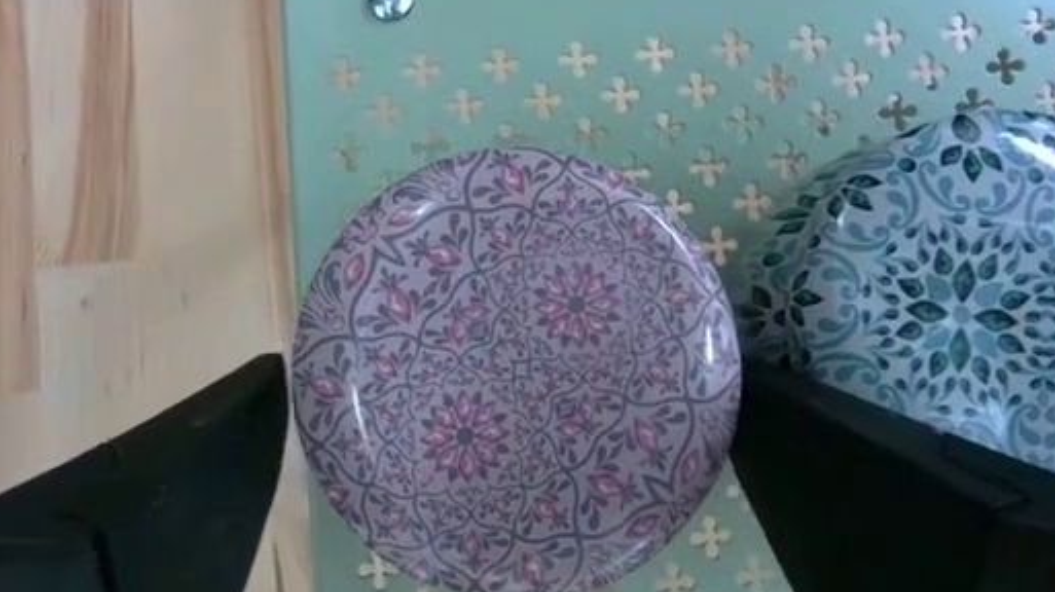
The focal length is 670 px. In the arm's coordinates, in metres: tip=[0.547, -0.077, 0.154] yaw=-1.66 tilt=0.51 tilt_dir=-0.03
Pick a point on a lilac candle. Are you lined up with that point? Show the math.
Lilac candle: at (517, 373)
Spot straight below the gripper: (518, 385)
Error right in the picture ≈ -0.001 m
Error up in the picture ≈ 0.002 m
Picture right, in the arm's axes = (cos(yaw), sin(yaw)) = (cos(-1.66), sin(-1.66)) = (-0.089, -0.996)
Picture up, in the arm's axes = (-sin(yaw), cos(yaw)) = (0.996, -0.089)
Move = error right × picture right + error up × picture up = -0.001 × (-0.089, -0.996) + 0.002 × (0.996, -0.089) = (0.002, 0.001) m
Target = tip + move = (0.547, -0.077) + (0.002, 0.001) = (0.549, -0.076) m
Distance to move = √(0.002² + 0.001²) = 0.002 m
Lined up (within 0.02 m)? 0.002 < 0.02, so yes
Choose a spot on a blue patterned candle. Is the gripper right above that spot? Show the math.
Blue patterned candle: at (953, 301)
Spot straight below the gripper: (518, 385)
Error right in the picture ≈ 0.057 m
Error up in the picture ≈ 0.011 m
Picture right, in the arm's axes = (cos(yaw), sin(yaw)) = (cos(-1.66), sin(-1.66)) = (-0.089, -0.996)
Picture up, in the arm's axes = (-sin(yaw), cos(yaw)) = (0.996, -0.089)
Move = error right × picture right + error up × picture up = 0.057 × (-0.089, -0.996) + 0.011 × (0.996, -0.089) = (0.006, -0.058) m
Target = tip + move = (0.547, -0.077) + (0.006, -0.058) = (0.553, -0.135) m
Distance to move = √(0.006² + (-0.058)²) = 0.058 m
Lined up (within 0.02 m)? 0.058 ≥ 0.02, so no
